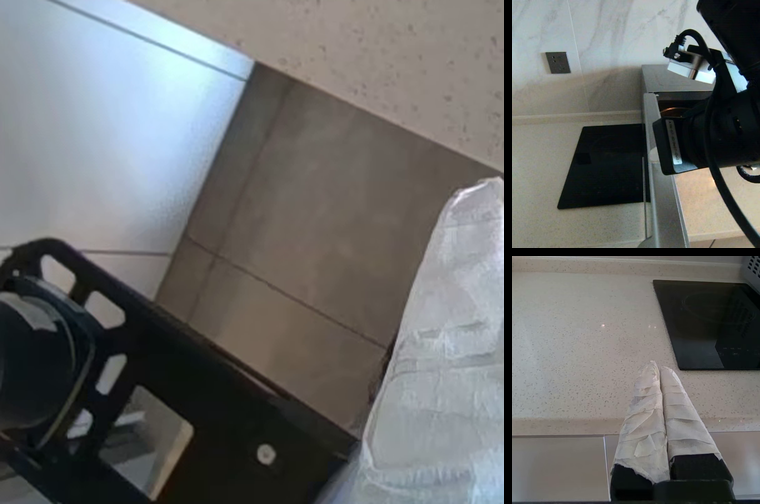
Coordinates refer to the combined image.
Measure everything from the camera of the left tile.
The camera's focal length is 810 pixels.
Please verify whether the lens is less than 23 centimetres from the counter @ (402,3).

No.

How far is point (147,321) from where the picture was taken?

About 54.4 centimetres.

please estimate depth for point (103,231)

About 127.6 centimetres.

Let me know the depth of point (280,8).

About 47.0 centimetres.

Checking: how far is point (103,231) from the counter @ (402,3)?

About 90.3 centimetres.

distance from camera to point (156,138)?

About 125.8 centimetres.

